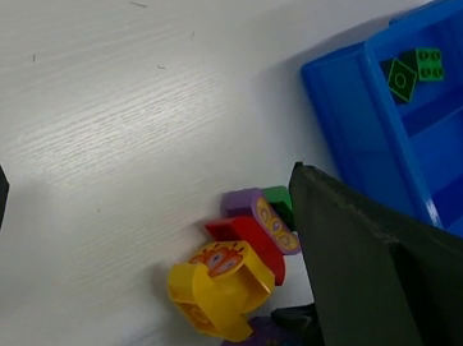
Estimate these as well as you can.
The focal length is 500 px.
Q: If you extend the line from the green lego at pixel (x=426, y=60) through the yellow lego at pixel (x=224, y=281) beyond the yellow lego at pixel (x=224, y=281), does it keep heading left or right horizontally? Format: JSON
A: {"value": "left"}
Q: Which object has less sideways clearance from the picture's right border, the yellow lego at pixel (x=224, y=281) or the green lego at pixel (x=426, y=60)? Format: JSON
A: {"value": "the green lego"}
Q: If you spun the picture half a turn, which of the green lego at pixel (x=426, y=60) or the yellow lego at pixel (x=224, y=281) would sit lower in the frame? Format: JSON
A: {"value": "the green lego"}
